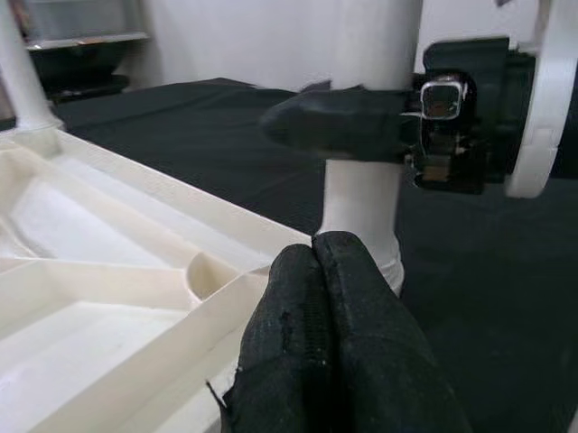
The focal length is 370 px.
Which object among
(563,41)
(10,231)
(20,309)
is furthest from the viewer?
(10,231)

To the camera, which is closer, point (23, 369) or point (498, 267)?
point (23, 369)

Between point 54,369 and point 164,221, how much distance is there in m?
0.116

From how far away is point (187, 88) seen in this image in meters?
0.809

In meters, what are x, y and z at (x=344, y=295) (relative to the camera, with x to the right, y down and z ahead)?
(0.010, 0.014, 0.067)

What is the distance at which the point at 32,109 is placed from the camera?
0.415 meters

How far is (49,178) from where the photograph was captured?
1.142 feet

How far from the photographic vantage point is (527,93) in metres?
0.124

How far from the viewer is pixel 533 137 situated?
0.411 feet

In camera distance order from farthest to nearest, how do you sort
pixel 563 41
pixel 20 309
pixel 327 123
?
pixel 20 309 → pixel 327 123 → pixel 563 41

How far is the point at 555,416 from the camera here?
164mm

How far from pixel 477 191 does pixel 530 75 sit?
0.151 feet

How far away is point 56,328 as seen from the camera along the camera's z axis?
203mm

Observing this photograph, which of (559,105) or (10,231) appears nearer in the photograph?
(559,105)

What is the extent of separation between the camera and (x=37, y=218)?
28.8 centimetres

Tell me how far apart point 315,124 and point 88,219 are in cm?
21.6

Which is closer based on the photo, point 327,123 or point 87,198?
point 327,123

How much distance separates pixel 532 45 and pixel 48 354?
25.2cm

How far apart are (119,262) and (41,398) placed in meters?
0.093

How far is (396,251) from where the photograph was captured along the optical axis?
0.194 metres

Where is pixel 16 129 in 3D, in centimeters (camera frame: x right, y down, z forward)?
(-31.5, -10.4, 41.8)

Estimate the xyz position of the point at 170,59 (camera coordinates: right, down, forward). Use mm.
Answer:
(-301, -400, 908)

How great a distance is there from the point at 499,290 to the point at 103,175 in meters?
0.345
